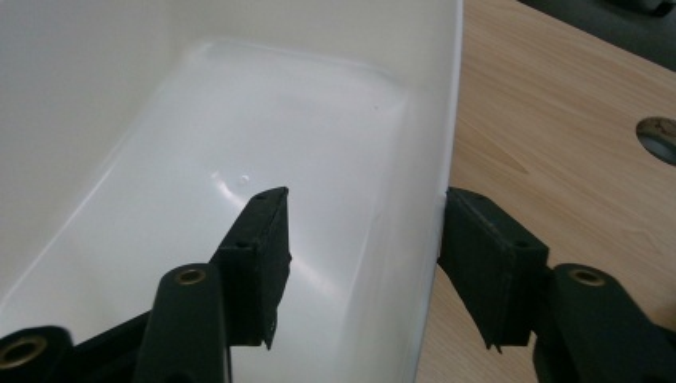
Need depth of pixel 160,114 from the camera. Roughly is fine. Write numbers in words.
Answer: two hundred fifty-two millimetres
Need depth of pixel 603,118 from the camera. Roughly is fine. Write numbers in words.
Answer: two hundred sixty-one millimetres
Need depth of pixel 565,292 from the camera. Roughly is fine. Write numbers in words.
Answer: sixty-two millimetres
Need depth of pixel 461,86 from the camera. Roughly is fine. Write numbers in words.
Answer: two hundred seventy-nine millimetres
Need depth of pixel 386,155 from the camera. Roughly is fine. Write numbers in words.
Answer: two hundred thirty-eight millimetres
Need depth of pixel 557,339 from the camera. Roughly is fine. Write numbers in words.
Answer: sixty-four millimetres
